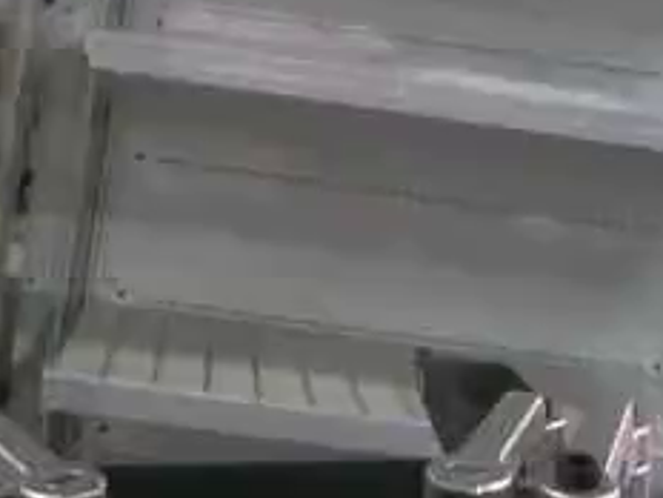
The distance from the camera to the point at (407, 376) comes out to 1.25 m.
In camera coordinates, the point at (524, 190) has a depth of 1.43 m.
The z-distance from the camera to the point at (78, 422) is 1.38 m.
